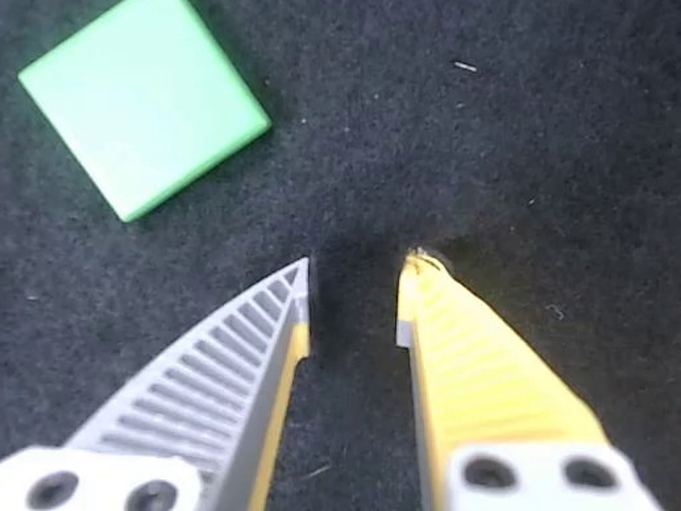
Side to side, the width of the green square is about 0.035 meters.
